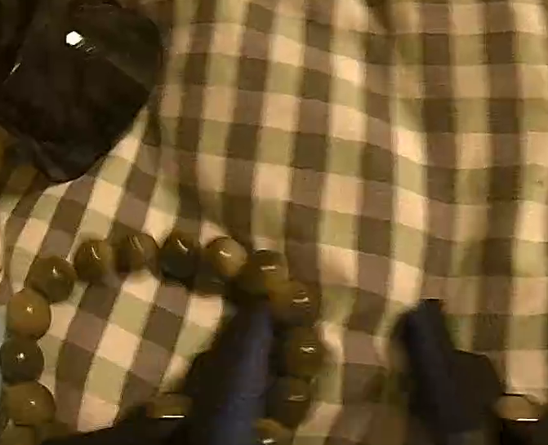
camera range to the spot at pixel (167,20) - 16 cm
the spot at pixel (247,281) z distance from camera - 12 cm
distance from camera to the spot at pixel (278,164) - 13 cm
the spot at pixel (167,20) → the spot at pixel (407,358) length - 13 cm
far object the spot at pixel (462,359) vs the spot at pixel (273,7) - The spot at pixel (273,7)
